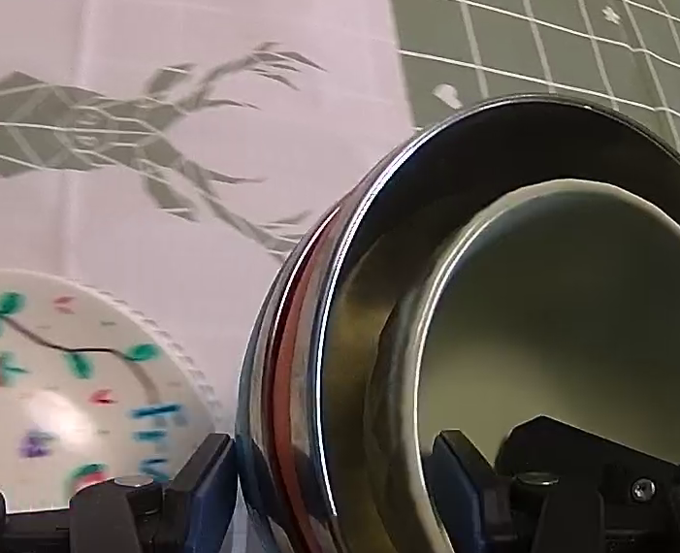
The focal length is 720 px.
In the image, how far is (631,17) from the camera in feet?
1.490

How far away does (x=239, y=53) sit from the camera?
0.313 m

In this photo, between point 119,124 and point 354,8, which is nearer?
point 119,124

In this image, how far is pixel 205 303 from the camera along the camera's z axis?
26.7cm

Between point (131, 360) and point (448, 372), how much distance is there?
0.113 meters

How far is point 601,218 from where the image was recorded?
14.8 cm

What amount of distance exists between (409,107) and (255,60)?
0.078m

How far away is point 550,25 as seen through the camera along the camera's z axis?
0.413 meters

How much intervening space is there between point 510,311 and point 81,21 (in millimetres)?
231

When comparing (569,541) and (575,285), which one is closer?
(569,541)

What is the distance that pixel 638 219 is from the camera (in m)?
0.146

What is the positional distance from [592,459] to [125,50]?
24.8 cm

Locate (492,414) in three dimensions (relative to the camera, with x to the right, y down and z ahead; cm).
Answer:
(3.5, 3.1, 16.0)

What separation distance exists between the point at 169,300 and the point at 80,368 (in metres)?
0.050

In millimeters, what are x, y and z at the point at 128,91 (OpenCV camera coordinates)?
(-87, -76, 285)

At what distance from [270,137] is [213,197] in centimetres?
4.0

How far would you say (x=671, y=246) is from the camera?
14.8 cm

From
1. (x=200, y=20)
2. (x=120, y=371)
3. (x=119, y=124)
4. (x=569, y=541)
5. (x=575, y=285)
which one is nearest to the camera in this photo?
(x=569, y=541)

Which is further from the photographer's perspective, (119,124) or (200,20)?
(200,20)

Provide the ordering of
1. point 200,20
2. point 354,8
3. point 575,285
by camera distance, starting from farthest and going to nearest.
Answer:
point 354,8
point 200,20
point 575,285

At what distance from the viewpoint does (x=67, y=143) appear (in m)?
0.266

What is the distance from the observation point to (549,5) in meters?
0.421

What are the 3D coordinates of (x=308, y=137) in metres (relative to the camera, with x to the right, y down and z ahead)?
(-0.014, -0.061, 0.311)
